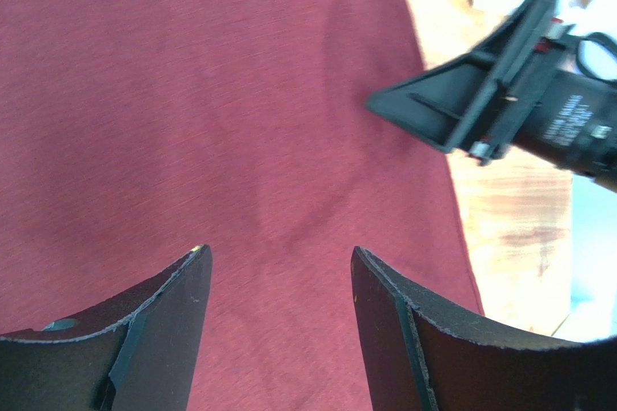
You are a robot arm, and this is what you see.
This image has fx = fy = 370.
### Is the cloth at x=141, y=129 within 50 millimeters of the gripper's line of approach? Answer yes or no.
No.

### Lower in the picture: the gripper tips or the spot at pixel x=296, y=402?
The spot at pixel x=296, y=402.

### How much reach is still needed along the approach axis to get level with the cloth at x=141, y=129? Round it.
4 inches.

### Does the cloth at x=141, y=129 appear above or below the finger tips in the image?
Above.

